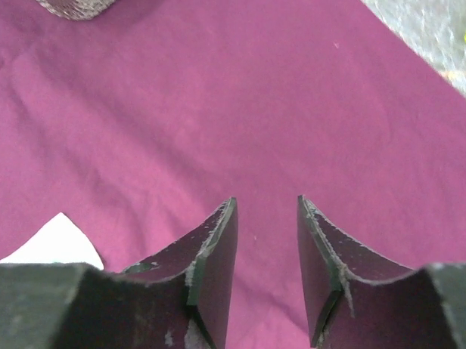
From where the picture was taken, the cloth at x=246, y=92 is about 0.320 metres away.
To reach the cloth at x=246, y=92, the hand has to go left.
